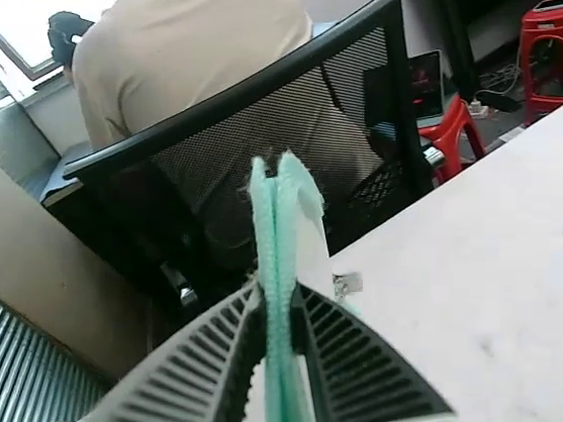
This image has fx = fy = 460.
(1) Say the depth of the spot at pixel (547,198). Measure in cm. Answer in JSON.
Solution: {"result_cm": 38.4}
(2) Say the depth of the spot at pixel (164,372). Measure in cm. Answer in JSON.
Solution: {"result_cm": 9.4}
(3) Say the depth of the spot at pixel (496,9). Measure in cm. Answer in JSON.
Solution: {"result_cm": 211.8}
(4) Say the depth of the spot at pixel (554,172). Measure in cm. Answer in JSON.
Solution: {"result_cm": 40.5}
